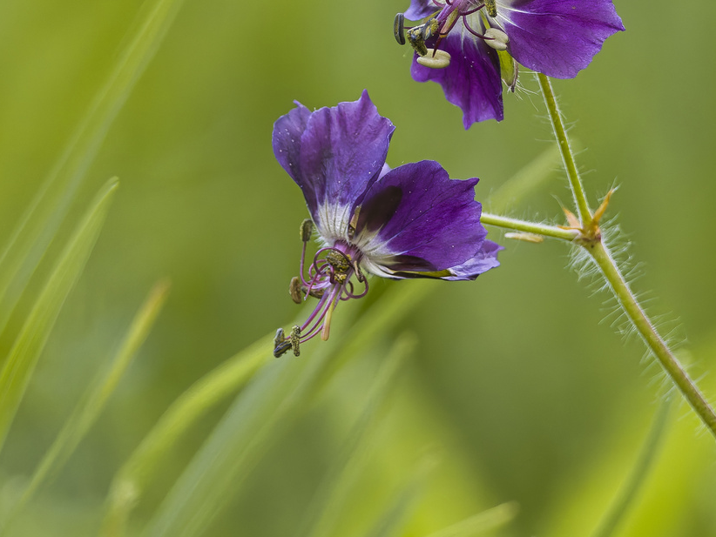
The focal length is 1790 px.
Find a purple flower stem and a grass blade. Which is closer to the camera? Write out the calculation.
Purple flower stem: pixel (636, 311), depth ≈ 13.8 cm
Grass blade: pixel (97, 393), depth ≈ 17.0 cm
Comparison: 13.8 < 17.0
Closer to the camera: purple flower stem
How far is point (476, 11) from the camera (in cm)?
15.5
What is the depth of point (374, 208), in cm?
14.7
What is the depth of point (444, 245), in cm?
14.3
